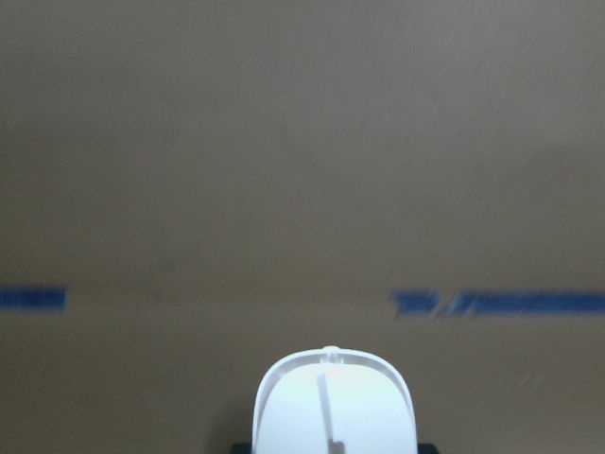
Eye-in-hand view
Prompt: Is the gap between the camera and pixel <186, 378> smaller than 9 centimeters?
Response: no

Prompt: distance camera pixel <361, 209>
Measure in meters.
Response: Approximately 0.20 meters.

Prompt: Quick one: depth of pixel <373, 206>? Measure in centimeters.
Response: Close to 20 centimeters.

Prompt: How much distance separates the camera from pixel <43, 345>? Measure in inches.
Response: 8 inches, roughly.

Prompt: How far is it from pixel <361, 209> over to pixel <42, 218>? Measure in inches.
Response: It comes to 6 inches.

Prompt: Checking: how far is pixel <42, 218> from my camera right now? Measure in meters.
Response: Pixel <42, 218> sits about 0.20 meters away.

